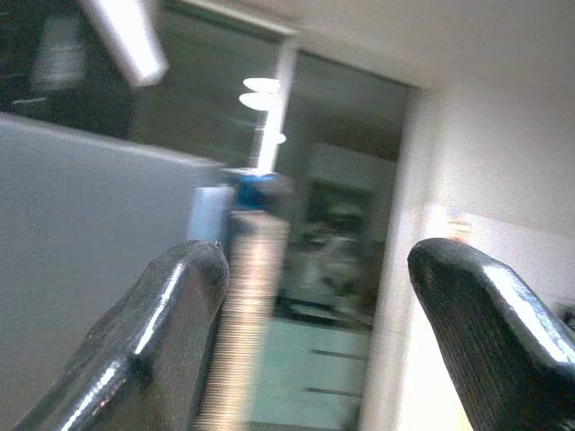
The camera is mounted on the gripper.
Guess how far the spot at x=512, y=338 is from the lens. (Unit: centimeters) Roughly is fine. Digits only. 6
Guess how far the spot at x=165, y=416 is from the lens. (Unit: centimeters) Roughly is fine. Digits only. 7
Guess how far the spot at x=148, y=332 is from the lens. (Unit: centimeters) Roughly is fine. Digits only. 6
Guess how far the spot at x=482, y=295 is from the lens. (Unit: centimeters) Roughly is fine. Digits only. 7
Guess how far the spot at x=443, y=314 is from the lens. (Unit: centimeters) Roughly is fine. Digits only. 8
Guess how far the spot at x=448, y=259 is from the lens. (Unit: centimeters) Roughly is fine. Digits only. 8
